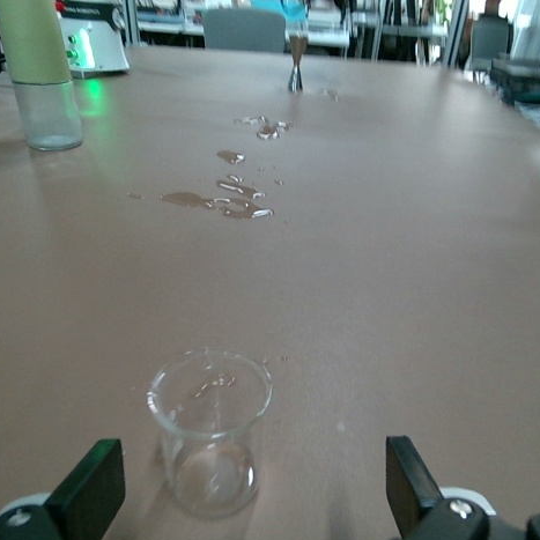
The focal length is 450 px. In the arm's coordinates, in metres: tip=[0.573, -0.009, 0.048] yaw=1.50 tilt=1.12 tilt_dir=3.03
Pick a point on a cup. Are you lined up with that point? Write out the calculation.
Cup: at (209, 396)
Where the gripper would land if lowered straight down: (251, 529)
Error right in the picture ≈ -0.027 m
Error up in the picture ≈ 0.076 m
Picture right, in the arm's axes = (cos(yaw), sin(yaw)) = (cos(1.50), sin(1.50)) = (0.071, 0.997)
Picture up, in the arm's axes = (-sin(yaw), cos(yaw)) = (-0.997, 0.071)
Move = error right · picture right + error up · picture up = -0.027 · (0.071, 0.997) + 0.076 · (-0.997, 0.071) = (-0.078, -0.022) m
New position = tip + move = (0.573, -0.009) + (-0.078, -0.022) = (0.495, -0.031) m
Distance to move = √((-0.078)² + (-0.022)²) = 0.081 m
Lined up (within 0.02 m)? 0.081 ≥ 0.02, so no
